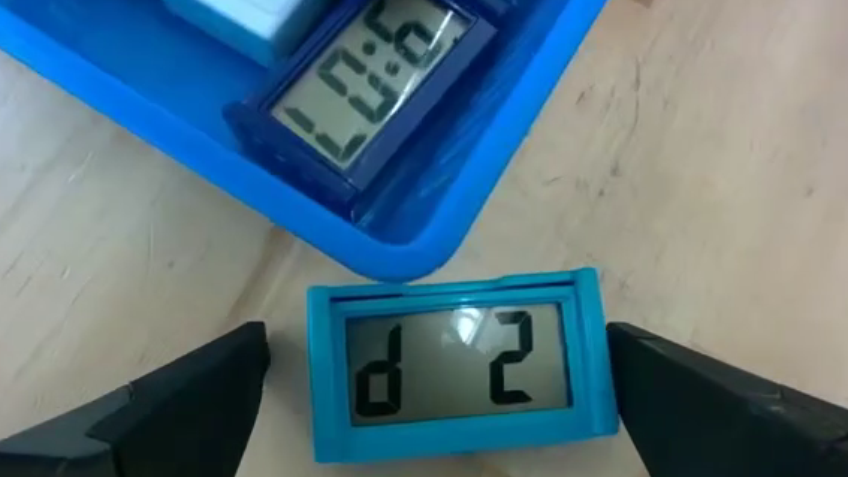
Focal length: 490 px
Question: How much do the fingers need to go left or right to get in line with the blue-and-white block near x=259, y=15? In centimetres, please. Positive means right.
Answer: -3.9

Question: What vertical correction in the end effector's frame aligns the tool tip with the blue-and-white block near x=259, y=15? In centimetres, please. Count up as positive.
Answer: 6.9

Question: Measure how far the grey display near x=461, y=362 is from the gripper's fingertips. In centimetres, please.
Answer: 0.9

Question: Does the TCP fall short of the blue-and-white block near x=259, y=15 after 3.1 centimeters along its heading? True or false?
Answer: false

